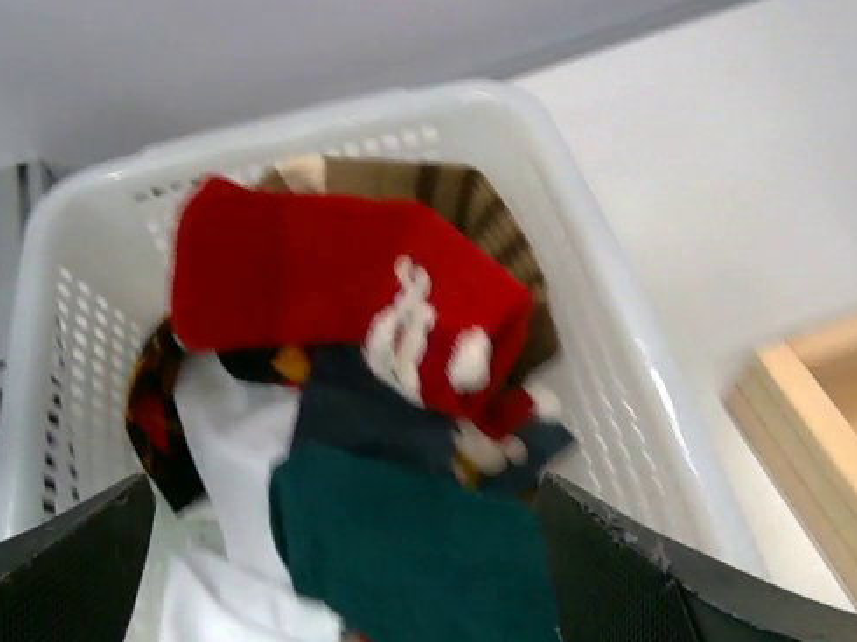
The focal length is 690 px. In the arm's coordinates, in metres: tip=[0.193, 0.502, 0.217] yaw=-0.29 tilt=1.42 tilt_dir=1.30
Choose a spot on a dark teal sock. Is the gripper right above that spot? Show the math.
Dark teal sock: at (422, 583)
Where the gripper would land: (391, 637)
Offset right in the image ~ 0.013 m
Offset up in the image ~ 0.016 m
Image right, in the arm's axes = (cos(yaw), sin(yaw)) = (cos(-0.29), sin(-0.29)) = (0.958, -0.286)
Image up, in the arm's axes = (-sin(yaw), cos(yaw)) = (0.286, 0.958)
Move = offset right * image right + offset up * image up = 0.013 * (0.958, -0.286) + 0.016 * (0.286, 0.958) = (0.017, 0.012) m
New position = tip + move = (0.193, 0.502) + (0.017, 0.012) = (0.210, 0.514) m
Distance to move = sqrt(0.017**2 + 0.012**2) = 0.021 m
Lined up (within 0.02 m)? 0.021 >= 0.02, so no
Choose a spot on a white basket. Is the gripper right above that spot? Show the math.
White basket: at (326, 119)
Where the gripper would land: (391, 637)
Offset right in the image ~ -0.023 m
Offset up in the image ~ 0.239 m
Image right, in the arm's axes = (cos(yaw), sin(yaw)) = (cos(-0.29), sin(-0.29)) = (0.958, -0.286)
Image up, in the arm's axes = (-sin(yaw), cos(yaw)) = (0.286, 0.958)
Move = offset right * image right + offset up * image up = -0.023 * (0.958, -0.286) + 0.239 * (0.286, 0.958) = (0.046, 0.236) m
New position = tip + move = (0.193, 0.502) + (0.046, 0.236) = (0.239, 0.738) m
Distance to move = sqrt(0.046**2 + 0.236**2) = 0.240 m
Lined up (within 0.02 m)? 0.240 >= 0.02, so no
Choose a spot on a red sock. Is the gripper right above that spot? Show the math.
Red sock: at (308, 277)
Where the gripper would land: (391, 637)
Offset right in the image ~ -0.035 m
Offset up in the image ~ 0.165 m
Image right, in the arm's axes = (cos(yaw), sin(yaw)) = (cos(-0.29), sin(-0.29)) = (0.958, -0.286)
Image up, in the arm's axes = (-sin(yaw), cos(yaw)) = (0.286, 0.958)
Move = offset right * image right + offset up * image up = -0.035 * (0.958, -0.286) + 0.165 * (0.286, 0.958) = (0.014, 0.168) m
New position = tip + move = (0.193, 0.502) + (0.014, 0.168) = (0.207, 0.670) m
Distance to move = sqrt(0.014**2 + 0.168**2) = 0.169 m
Lined up (within 0.02 m)? 0.169 >= 0.02, so no
